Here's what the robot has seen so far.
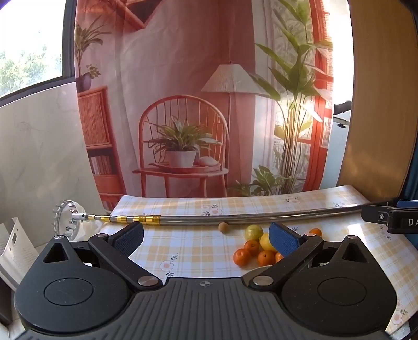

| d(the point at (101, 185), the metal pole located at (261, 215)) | 86.9 centimetres |
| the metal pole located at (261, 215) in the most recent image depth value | 51.3 centimetres |
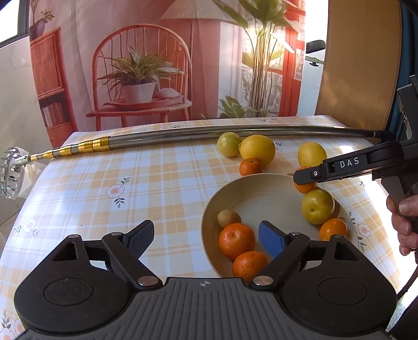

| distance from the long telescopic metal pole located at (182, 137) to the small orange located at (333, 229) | 32.2 centimetres |
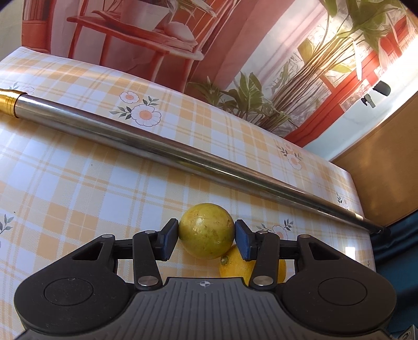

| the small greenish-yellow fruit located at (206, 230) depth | 12.8 centimetres |
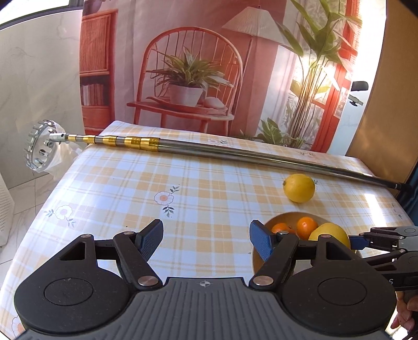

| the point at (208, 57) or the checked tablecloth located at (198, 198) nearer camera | the checked tablecloth located at (198, 198) |
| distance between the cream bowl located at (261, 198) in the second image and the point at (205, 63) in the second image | 63.6 centimetres |
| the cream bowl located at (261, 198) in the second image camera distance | 26.8 centimetres |
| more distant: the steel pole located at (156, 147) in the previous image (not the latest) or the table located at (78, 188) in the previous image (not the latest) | the steel pole |
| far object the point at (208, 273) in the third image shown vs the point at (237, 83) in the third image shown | the point at (237, 83) in the third image shown |
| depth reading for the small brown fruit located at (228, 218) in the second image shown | 21.3 centimetres |
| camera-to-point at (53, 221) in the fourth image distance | 22.5 centimetres |
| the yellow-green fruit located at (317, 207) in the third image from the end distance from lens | 20.9 centimetres |
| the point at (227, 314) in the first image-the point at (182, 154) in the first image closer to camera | the point at (227, 314) in the first image |
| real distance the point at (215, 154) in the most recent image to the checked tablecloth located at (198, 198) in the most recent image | 13.1 centimetres |
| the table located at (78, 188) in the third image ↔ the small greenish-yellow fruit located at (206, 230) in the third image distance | 12.0 centimetres |
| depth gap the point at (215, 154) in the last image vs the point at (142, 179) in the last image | 8.0 centimetres |
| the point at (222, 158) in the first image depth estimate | 89.4 centimetres |
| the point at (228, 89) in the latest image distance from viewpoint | 72.8 centimetres |
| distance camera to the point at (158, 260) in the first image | 41.2 centimetres |
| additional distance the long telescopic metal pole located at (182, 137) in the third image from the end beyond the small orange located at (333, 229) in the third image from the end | 21.4 centimetres |
